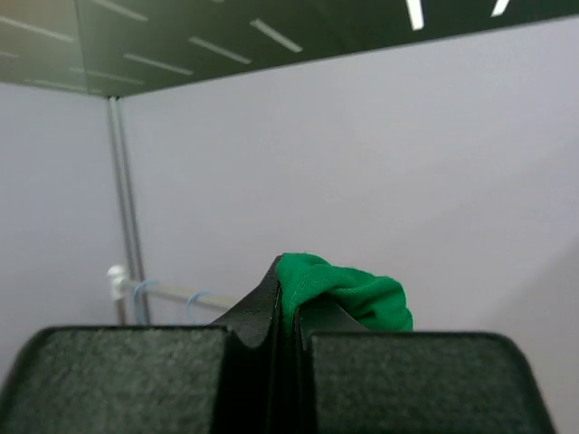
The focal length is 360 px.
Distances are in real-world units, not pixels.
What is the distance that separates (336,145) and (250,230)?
0.262 m

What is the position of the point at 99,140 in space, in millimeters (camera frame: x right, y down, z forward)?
(-462, -189, 838)

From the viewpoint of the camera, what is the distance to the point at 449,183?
621mm

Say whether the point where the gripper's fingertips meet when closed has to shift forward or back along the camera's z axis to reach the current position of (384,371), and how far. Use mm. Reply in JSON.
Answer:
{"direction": "back", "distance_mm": 117}

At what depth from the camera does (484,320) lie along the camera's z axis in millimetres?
621

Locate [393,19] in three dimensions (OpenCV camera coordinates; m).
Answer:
(0.526, -1.049, 1.836)

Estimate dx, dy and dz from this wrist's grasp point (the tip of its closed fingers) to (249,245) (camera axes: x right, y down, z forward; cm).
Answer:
(-9.7, 4.1, 63.8)

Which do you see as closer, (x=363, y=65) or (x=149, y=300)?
(x=363, y=65)

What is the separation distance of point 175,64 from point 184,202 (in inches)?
62.96

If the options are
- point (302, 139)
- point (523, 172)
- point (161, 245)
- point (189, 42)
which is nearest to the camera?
point (523, 172)

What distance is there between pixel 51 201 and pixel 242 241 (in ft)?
1.326

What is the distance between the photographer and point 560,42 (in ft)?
1.764

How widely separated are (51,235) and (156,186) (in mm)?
249

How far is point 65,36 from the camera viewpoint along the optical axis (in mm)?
1709

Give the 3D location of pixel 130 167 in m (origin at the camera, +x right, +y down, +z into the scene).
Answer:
(-0.416, -0.132, 0.898)

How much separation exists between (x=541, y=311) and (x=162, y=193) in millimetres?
819

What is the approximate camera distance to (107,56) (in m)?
1.962

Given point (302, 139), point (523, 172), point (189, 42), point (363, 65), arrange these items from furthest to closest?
point (189, 42), point (302, 139), point (363, 65), point (523, 172)

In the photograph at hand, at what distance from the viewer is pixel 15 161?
667 mm

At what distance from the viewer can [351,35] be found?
195.5cm

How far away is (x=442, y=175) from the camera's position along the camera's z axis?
62.3 cm

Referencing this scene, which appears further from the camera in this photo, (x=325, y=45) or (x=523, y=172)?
(x=325, y=45)

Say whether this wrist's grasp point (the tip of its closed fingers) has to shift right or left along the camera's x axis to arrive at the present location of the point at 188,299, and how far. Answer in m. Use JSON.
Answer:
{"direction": "left", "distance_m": 0.170}

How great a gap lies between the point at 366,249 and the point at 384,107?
0.267 metres

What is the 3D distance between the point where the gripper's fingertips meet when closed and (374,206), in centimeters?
54.9

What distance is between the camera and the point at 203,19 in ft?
5.996
